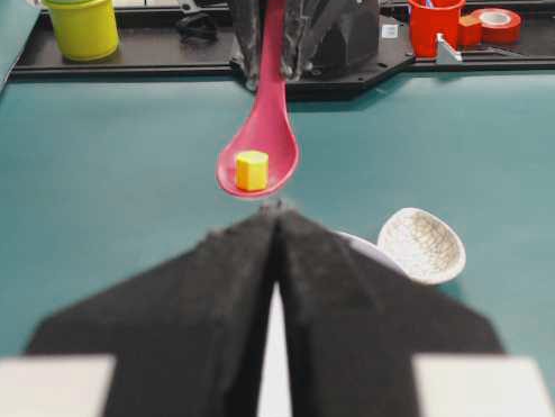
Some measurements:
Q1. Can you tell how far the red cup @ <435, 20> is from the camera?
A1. 83.6 cm.

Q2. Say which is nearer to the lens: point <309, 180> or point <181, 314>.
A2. Point <181, 314>.

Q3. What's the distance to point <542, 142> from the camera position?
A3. 69.3 cm.

